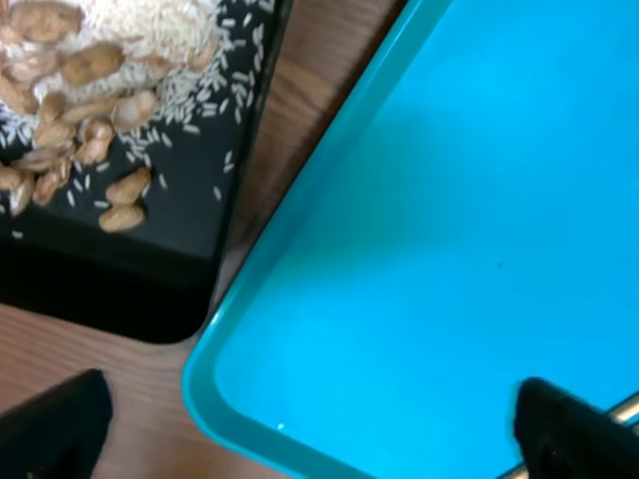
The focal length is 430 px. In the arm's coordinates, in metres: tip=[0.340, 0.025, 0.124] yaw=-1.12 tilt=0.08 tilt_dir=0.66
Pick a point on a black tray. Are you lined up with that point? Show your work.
Black tray: at (124, 284)
Where the gripper would land: (317, 213)
Offset right in the image ≈ -0.100 m
Offset up in the image ≈ -0.039 m
Image right, in the arm's axes = (cos(yaw), sin(yaw)) = (cos(-1.12), sin(-1.12)) = (0.436, -0.900)
Image up, in the arm's axes = (-sin(yaw), cos(yaw)) = (0.900, 0.436)
Move = offset right × image right + offset up × image up = -0.100 × (0.436, -0.900) + (-0.039) × (0.900, 0.436) = (-0.079, 0.073) m
New position = tip + move = (0.340, 0.025) + (-0.079, 0.073) = (0.261, 0.098) m
Distance to move = √((-0.079)² + 0.073²) = 0.108 m
Lined up (within 0.02 m)? 0.108 ≥ 0.02, so no
